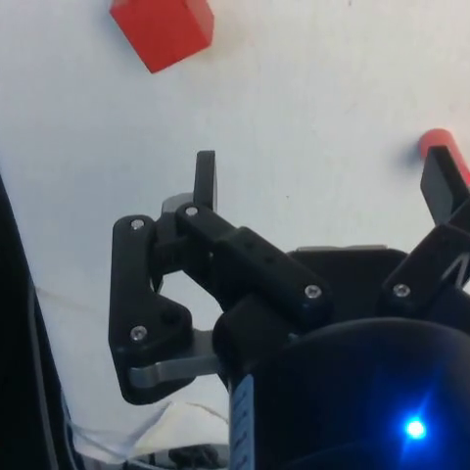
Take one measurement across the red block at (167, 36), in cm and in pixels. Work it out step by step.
Physical span: about 5.8 cm
Edges: (125, 36), (212, 36)
Span in the image = 212 - 125 = 87 px
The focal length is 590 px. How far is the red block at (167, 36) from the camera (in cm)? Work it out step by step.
Distance = focal length * physical span / span in the image = 590 * 5.8 / 87 = 39.3 cm
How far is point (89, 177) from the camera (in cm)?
54.1
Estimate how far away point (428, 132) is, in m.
0.503
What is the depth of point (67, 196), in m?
0.555
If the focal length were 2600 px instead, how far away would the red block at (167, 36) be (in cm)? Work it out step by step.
Distance = focal length * physical span / span in the image = 2600 * 5.8 / 87 = 173.3 cm
